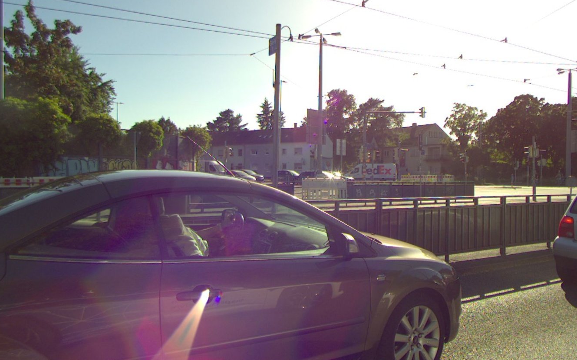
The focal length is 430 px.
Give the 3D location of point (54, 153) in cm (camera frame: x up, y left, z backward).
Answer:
(127, 1146, -2099)

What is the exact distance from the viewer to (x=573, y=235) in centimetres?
560

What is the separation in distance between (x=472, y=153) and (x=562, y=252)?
59442mm

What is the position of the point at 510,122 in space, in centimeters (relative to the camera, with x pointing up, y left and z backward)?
(946, -3819, -7308)

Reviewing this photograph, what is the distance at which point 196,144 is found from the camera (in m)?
30.0

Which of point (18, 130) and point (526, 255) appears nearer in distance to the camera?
point (526, 255)

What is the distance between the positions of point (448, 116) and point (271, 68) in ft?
251

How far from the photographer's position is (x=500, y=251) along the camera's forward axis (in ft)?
23.6

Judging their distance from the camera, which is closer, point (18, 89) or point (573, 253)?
point (573, 253)

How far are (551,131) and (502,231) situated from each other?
209 ft

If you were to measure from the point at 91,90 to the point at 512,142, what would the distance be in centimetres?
6837

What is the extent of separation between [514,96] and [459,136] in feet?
33.4

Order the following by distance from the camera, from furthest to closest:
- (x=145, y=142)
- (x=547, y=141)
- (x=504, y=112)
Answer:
1. (x=504, y=112)
2. (x=547, y=141)
3. (x=145, y=142)

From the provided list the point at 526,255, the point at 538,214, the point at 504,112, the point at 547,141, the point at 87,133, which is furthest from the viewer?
the point at 504,112

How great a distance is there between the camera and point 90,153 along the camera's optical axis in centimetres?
2214

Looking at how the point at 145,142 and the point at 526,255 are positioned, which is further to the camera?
the point at 145,142

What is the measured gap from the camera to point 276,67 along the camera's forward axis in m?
5.09

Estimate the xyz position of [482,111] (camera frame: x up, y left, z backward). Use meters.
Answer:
(11.33, -33.21, -72.87)

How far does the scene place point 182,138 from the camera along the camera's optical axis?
29.9m

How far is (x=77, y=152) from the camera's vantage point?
2179 cm

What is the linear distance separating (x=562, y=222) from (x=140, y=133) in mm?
22172

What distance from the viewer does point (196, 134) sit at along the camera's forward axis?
30.3m

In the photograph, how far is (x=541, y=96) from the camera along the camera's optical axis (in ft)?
253
